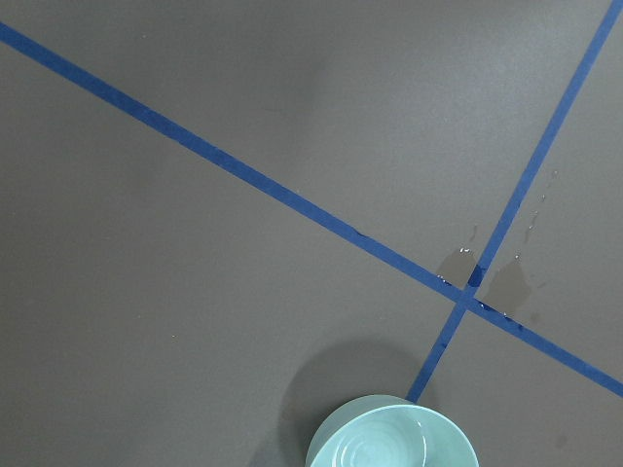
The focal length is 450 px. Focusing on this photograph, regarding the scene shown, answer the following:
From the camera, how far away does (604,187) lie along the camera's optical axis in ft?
1.15

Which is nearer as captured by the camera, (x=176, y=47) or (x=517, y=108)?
(x=176, y=47)

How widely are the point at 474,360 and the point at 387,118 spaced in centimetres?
19.0

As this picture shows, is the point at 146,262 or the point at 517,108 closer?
the point at 146,262

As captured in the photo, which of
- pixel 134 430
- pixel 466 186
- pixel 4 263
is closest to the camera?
pixel 4 263

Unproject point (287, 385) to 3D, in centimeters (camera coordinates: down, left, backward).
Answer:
(10.5, 1.7, -31.5)

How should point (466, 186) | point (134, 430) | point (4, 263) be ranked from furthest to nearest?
point (466, 186), point (134, 430), point (4, 263)

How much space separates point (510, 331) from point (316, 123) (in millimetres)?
213

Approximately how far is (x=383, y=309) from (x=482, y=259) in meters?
0.08

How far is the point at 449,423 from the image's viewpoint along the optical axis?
288 millimetres

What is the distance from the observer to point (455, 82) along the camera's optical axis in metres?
0.32

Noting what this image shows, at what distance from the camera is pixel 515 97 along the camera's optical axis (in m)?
0.33

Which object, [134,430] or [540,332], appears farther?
[540,332]

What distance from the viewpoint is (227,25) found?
0.29 m

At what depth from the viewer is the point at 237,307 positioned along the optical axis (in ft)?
1.00

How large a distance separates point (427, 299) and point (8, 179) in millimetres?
287

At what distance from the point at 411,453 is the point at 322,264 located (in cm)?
15.4

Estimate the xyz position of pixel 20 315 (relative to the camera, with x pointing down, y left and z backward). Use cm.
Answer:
(5.0, 18.2, -28.3)

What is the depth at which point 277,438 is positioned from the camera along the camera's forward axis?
0.32m

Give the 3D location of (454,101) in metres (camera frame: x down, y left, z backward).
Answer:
(-0.096, -0.102, -0.323)

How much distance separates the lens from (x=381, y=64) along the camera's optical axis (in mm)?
312

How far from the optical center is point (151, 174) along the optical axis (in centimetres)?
29.0

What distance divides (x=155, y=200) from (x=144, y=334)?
88 millimetres
